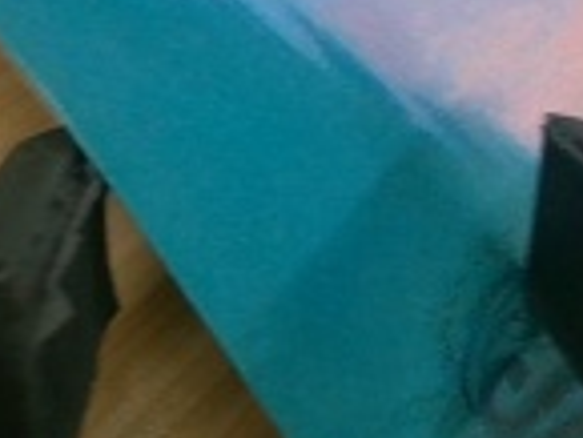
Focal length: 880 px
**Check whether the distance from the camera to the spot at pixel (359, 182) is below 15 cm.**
Yep.

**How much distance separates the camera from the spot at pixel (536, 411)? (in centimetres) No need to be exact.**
It's 10 cm away.

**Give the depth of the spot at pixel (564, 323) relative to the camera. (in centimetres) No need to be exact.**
I'd say 9 cm.

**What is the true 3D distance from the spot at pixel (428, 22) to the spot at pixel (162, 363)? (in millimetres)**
The distance is about 65 mm.

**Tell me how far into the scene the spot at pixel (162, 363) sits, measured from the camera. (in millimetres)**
Maybe 132 mm.

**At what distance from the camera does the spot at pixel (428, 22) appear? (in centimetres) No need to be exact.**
The spot at pixel (428, 22) sits about 13 cm away.

